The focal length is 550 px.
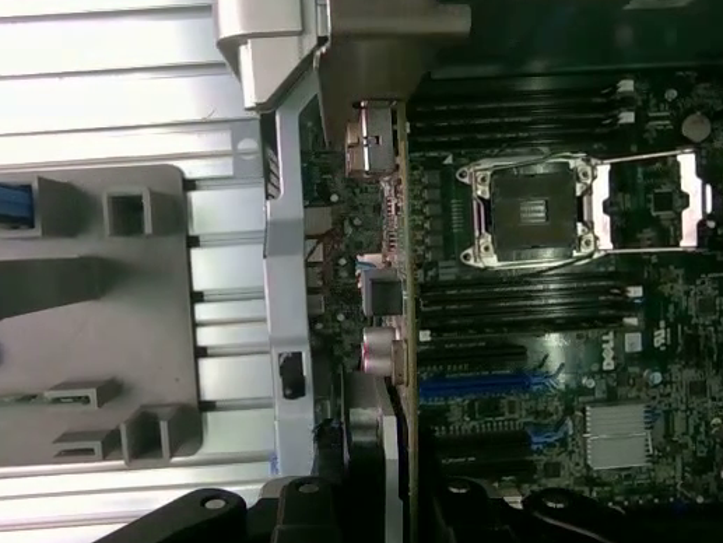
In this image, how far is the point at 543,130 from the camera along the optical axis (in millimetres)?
373

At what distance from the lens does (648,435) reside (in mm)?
381

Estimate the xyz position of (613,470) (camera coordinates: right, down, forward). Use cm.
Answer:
(17.8, 14.1, 38.8)

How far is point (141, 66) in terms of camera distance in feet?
1.254

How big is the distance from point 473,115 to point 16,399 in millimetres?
368

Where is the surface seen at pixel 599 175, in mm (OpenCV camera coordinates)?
(158, -64, 368)

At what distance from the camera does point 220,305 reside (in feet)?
1.291

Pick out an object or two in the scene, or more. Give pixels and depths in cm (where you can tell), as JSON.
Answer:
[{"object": "gpu", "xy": [397, 259]}, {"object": "socket", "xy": [530, 210], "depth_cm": 37.5}]

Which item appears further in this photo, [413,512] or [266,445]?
[266,445]

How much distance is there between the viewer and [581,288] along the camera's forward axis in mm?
378

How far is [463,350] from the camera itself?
0.379m

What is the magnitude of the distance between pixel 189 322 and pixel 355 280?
12.3 cm

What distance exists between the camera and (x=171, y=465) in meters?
0.399

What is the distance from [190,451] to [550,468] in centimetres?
25.7

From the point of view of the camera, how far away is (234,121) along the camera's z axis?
0.387 meters

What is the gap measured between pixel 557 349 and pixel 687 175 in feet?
0.446

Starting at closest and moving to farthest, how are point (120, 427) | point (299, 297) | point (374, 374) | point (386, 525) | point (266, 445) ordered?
point (386, 525), point (374, 374), point (299, 297), point (120, 427), point (266, 445)

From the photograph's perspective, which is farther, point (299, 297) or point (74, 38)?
point (74, 38)
